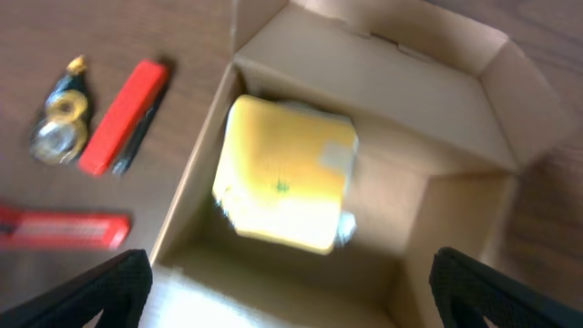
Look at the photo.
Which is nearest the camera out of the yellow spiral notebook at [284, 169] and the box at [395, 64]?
the yellow spiral notebook
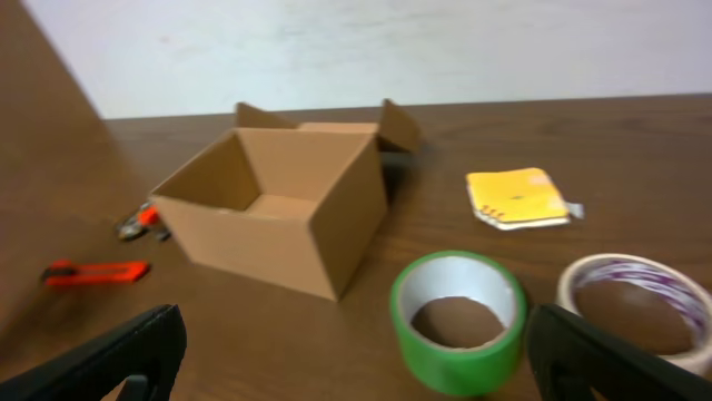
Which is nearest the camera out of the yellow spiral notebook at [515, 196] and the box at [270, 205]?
the yellow spiral notebook
